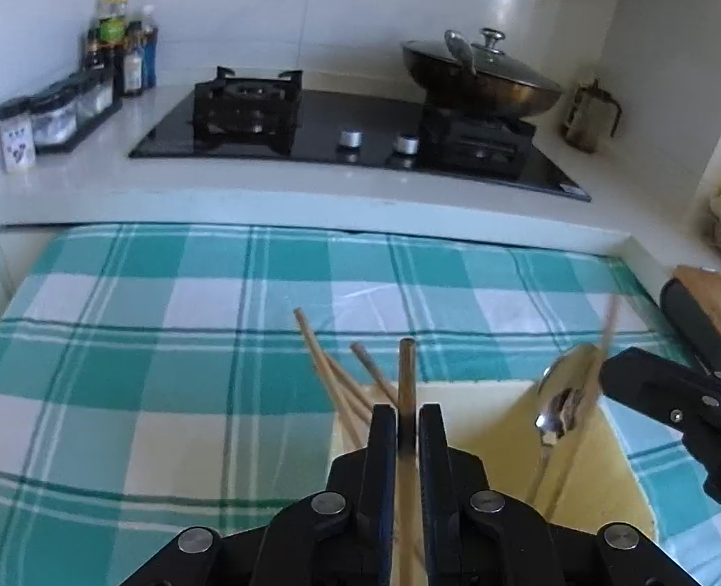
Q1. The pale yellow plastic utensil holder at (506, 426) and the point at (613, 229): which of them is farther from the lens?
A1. That's the point at (613, 229).

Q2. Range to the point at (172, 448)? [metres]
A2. It's 0.296 metres away.

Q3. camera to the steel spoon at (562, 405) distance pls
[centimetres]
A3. I'd say 22.7 centimetres.

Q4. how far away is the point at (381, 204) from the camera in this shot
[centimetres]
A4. Depth: 53.3 centimetres.

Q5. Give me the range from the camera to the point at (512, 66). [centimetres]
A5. Estimated at 65.8 centimetres.

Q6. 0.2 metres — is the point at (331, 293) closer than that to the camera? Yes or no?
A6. No

